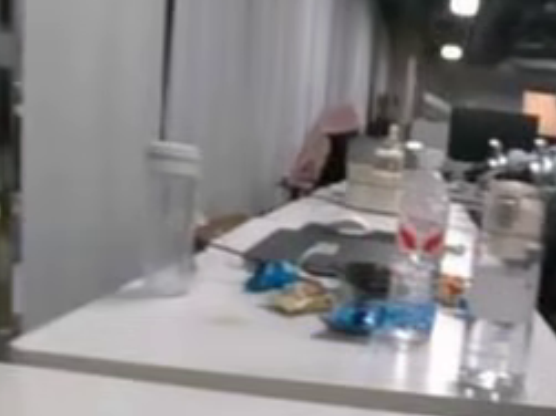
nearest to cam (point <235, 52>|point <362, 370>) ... Point <362, 370>
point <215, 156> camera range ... 3.91 metres
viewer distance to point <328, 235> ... 1.60 metres
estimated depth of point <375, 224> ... 1.92 metres
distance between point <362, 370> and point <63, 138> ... 1.92 metres
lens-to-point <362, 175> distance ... 2.27 metres
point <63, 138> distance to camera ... 2.46 metres
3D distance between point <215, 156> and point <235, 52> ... 0.60 metres
